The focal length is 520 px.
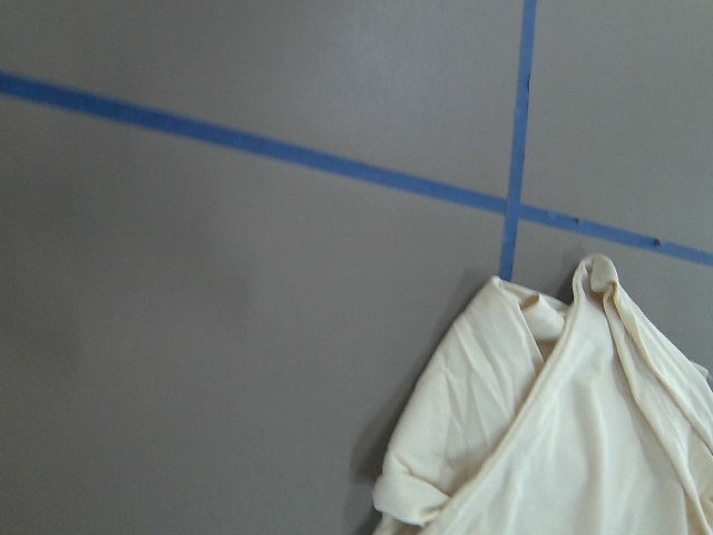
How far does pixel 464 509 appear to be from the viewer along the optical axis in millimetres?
259

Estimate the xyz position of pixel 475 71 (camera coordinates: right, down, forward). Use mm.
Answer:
(68, -115, 299)

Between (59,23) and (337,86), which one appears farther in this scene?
(337,86)

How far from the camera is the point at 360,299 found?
26.6 cm

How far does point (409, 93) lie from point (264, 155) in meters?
0.089

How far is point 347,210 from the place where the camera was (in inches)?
10.32

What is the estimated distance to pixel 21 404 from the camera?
0.674 ft

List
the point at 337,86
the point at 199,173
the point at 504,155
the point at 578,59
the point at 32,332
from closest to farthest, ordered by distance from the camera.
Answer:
1. the point at 32,332
2. the point at 199,173
3. the point at 337,86
4. the point at 504,155
5. the point at 578,59

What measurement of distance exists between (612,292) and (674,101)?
161 millimetres

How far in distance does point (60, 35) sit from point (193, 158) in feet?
0.236

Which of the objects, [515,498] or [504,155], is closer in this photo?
[515,498]

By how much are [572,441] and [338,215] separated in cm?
18.6

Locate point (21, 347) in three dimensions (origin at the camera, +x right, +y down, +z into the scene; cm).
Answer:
(-13.4, 3.1, 20.6)

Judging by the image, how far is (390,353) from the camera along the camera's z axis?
27.2cm

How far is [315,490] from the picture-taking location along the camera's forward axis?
0.824 feet

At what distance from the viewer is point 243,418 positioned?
0.784 feet

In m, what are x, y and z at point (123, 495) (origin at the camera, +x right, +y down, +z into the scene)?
(-0.099, 0.095, 0.218)

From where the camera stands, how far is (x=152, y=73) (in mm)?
228

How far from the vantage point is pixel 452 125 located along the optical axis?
0.290m

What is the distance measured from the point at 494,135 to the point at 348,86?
92 mm

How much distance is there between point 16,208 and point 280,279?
112 mm

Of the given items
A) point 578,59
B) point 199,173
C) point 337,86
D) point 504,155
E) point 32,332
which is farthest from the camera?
point 578,59

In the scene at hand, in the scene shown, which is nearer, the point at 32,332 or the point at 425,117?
the point at 32,332
